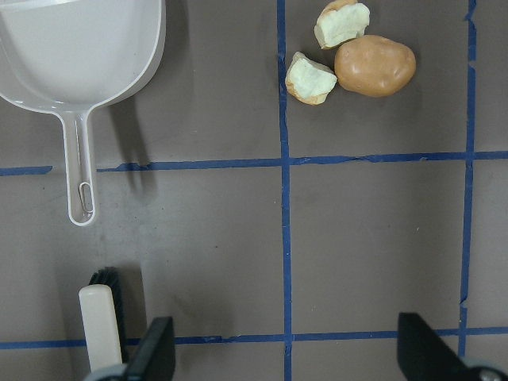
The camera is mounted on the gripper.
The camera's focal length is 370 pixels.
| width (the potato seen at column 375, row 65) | 3.7 inches |
